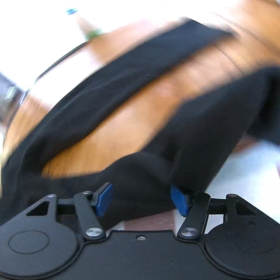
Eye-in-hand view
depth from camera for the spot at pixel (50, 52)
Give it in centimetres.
I'd say 105.7 centimetres.
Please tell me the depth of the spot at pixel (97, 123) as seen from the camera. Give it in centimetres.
About 30.0 centimetres from the camera.
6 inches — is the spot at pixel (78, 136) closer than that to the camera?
No
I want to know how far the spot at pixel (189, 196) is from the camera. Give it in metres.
Maybe 0.092 metres.
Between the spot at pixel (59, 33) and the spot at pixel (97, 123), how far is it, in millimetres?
It's about 1144 millimetres.
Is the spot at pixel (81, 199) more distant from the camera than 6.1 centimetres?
Yes
